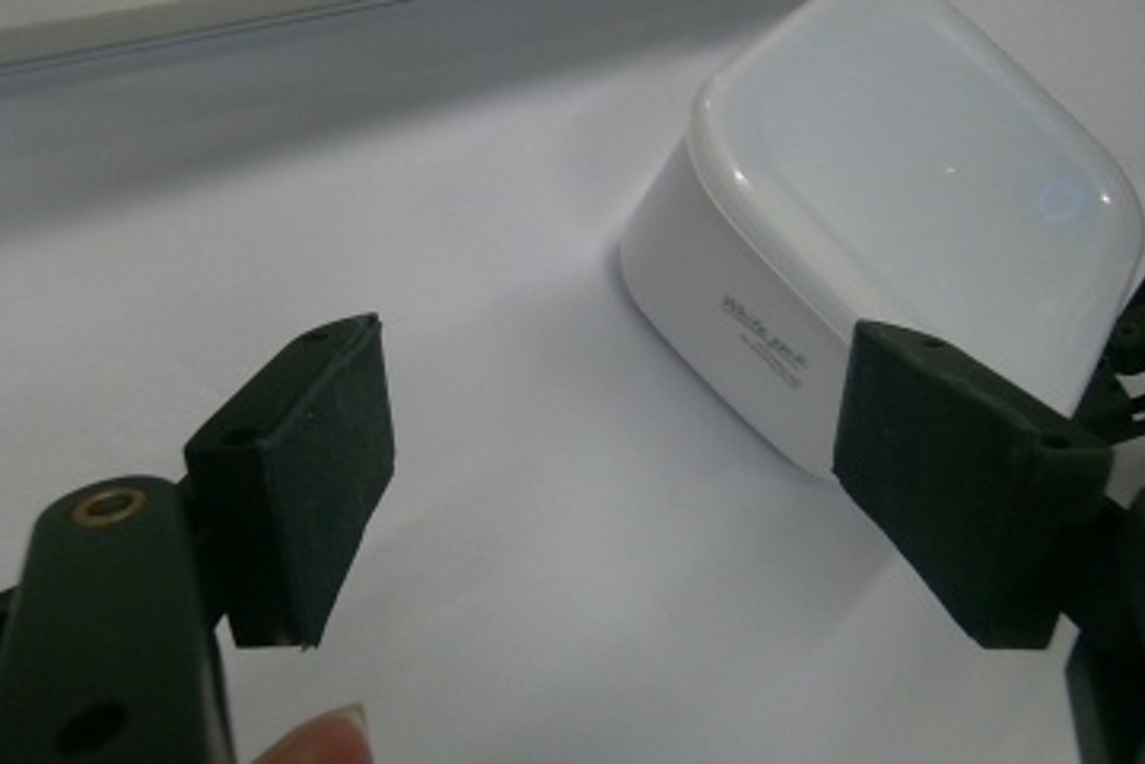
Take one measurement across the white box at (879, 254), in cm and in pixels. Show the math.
Physical span ≈ 12.7 cm
Endpoints: (731, 404), (1041, 93)
Span in pixels = √((1041 - 731)² + (404 - 93)²) = 439 px
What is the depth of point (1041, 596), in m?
0.077
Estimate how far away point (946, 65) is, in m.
0.190
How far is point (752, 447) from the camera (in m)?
0.201
